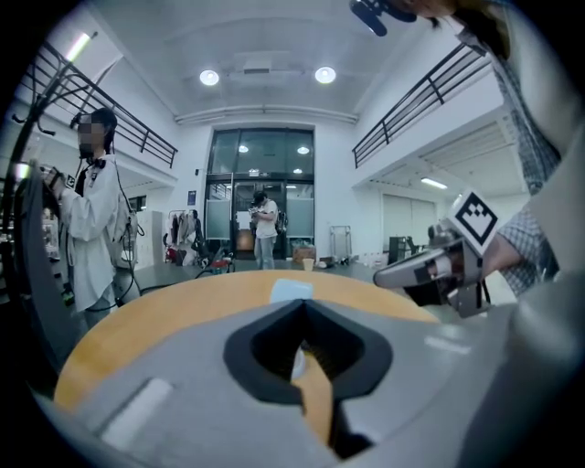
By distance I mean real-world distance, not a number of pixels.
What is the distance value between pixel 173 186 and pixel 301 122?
3.790 m

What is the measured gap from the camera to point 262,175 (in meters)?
3.387

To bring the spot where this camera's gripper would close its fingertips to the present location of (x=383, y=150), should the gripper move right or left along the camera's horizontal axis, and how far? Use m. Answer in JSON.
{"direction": "right", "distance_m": 1.704}

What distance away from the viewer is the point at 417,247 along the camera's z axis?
3.687 m

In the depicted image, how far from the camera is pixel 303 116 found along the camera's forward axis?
3.173 m

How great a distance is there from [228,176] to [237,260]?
7.242 ft

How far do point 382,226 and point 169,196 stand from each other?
591.7cm

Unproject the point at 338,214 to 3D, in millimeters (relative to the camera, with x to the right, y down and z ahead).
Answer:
(1091, -462, 3447)

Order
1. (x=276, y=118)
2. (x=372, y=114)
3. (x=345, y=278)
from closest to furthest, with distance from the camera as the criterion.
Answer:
(x=345, y=278), (x=372, y=114), (x=276, y=118)

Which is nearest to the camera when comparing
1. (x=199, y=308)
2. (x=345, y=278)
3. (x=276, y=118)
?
(x=199, y=308)

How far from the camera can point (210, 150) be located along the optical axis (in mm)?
3154

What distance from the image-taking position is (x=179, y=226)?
2600 millimetres

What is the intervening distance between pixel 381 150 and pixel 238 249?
403.4 centimetres

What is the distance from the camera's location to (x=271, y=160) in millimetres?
3438

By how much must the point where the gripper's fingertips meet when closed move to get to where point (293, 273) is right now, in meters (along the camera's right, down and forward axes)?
(-0.021, 0.160, 0.578)

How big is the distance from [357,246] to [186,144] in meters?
5.496

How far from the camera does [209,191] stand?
3.340 meters

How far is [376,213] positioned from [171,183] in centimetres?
554.4

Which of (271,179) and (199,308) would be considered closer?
(199,308)

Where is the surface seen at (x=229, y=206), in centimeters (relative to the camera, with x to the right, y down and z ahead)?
(-174.5, -68.8, 337.9)

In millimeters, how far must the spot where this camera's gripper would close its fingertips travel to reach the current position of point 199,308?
411

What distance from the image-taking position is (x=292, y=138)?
3.464 meters

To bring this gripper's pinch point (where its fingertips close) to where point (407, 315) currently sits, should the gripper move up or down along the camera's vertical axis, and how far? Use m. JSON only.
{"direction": "down", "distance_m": 0.177}

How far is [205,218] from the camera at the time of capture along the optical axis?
3.276 m

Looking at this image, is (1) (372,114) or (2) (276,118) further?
(2) (276,118)

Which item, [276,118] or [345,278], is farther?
[276,118]

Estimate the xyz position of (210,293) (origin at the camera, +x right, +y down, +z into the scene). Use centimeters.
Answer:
(-31.0, 22.4, 42.8)
